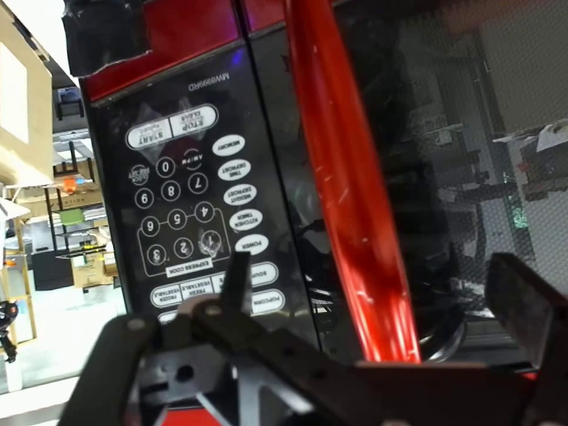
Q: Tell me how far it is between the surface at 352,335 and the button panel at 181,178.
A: 11.5 centimeters
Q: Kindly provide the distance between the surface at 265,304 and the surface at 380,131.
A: 10.0 centimeters
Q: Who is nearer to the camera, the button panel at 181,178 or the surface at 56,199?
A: the button panel at 181,178
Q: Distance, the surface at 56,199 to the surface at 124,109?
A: 305.7 centimeters
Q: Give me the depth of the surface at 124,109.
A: 22.9 centimeters
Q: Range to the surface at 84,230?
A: 296.8 centimeters
